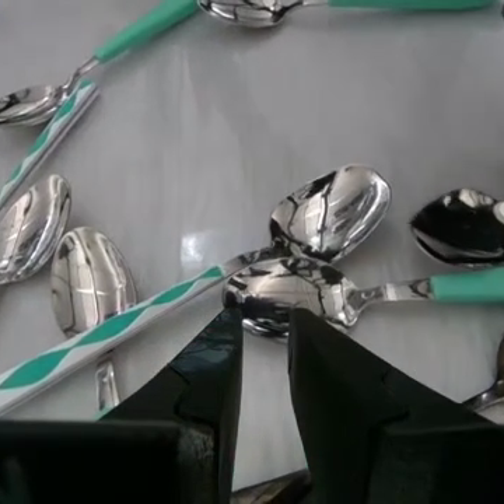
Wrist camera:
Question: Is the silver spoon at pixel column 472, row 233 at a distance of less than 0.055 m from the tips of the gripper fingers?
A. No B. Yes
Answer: A

